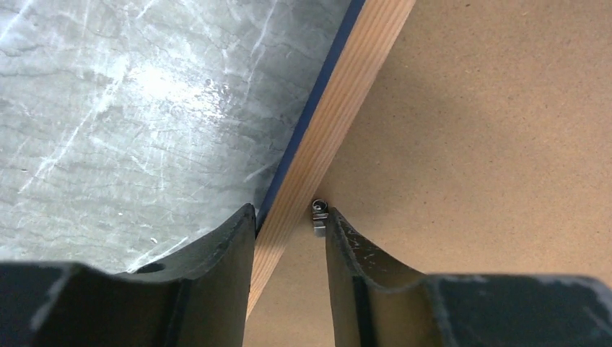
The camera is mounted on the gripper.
- What is the fingertip distance to the small metal clip at (320, 205), in cm?
- The gap is 1.4cm.
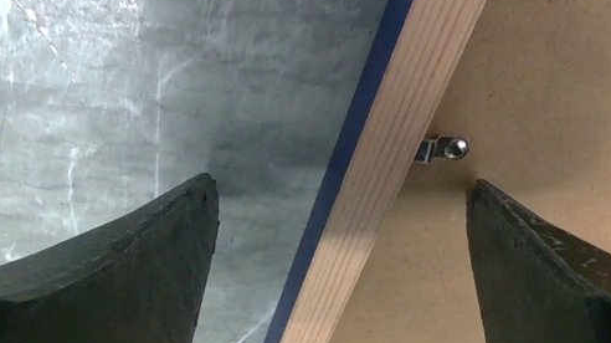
- What is the fingertip distance to the small metal clip at (447, 146), in cm?
- The gap is 3.1cm.
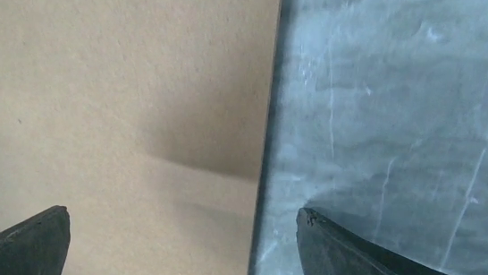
- What is the fingertip distance to the plain brown board at (62, 73), in cm?
- The gap is 8.5cm.
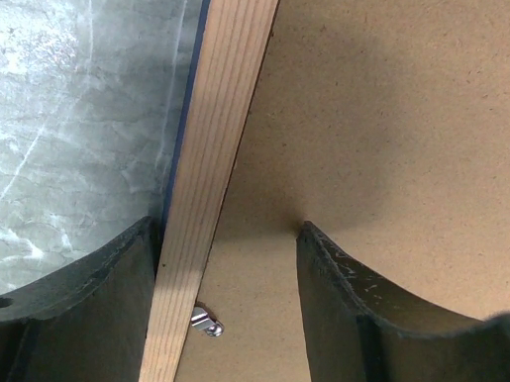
- What is the fingertip distance to the small metal clip at (205, 323), in cm?
- The gap is 4.9cm.
